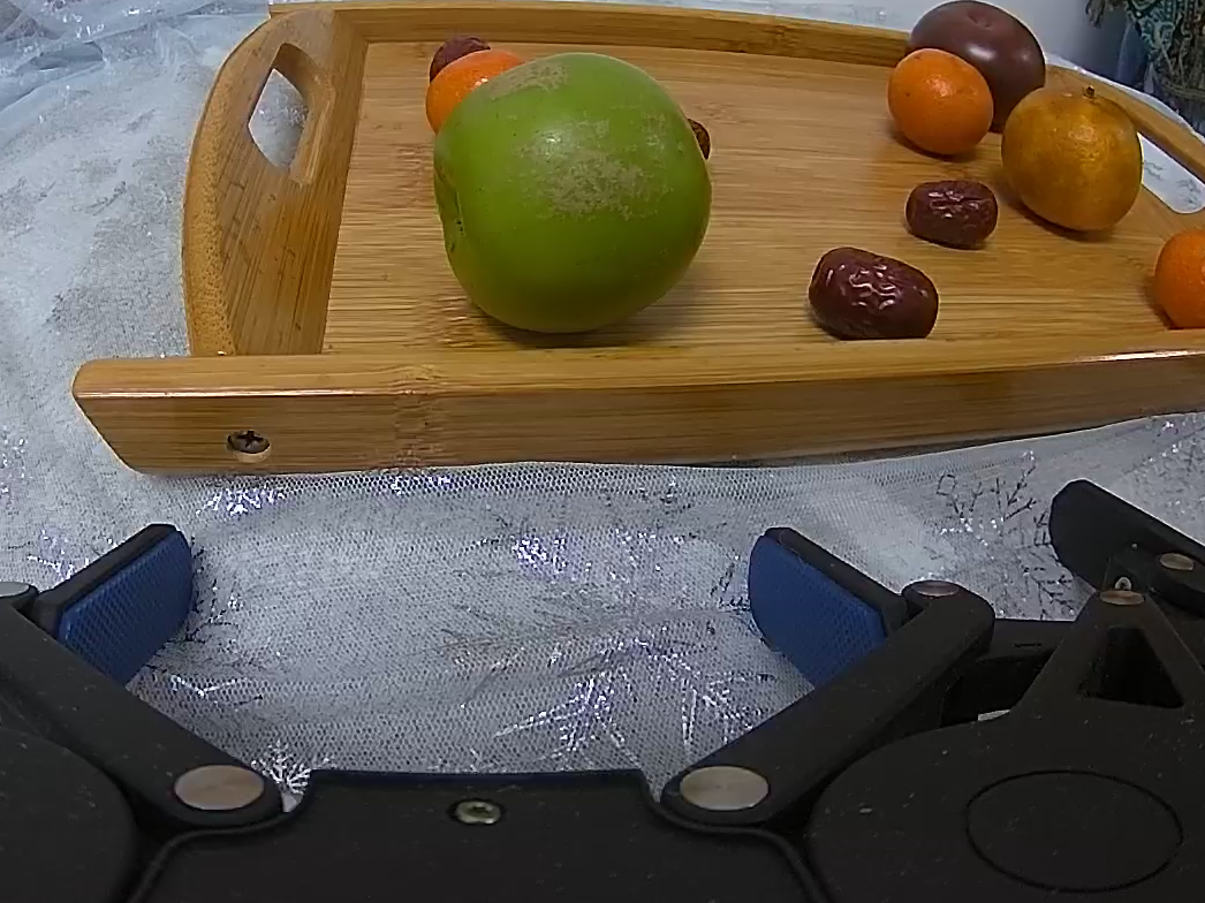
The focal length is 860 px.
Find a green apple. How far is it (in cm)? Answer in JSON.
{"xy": [573, 179], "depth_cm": 15.2}
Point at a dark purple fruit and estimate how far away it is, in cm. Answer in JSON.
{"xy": [861, 294], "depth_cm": 17.9}
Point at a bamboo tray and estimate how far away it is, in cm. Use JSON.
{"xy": [1066, 346], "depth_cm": 15.7}
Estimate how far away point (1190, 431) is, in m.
0.171
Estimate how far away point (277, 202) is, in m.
0.202
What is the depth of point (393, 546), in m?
0.150
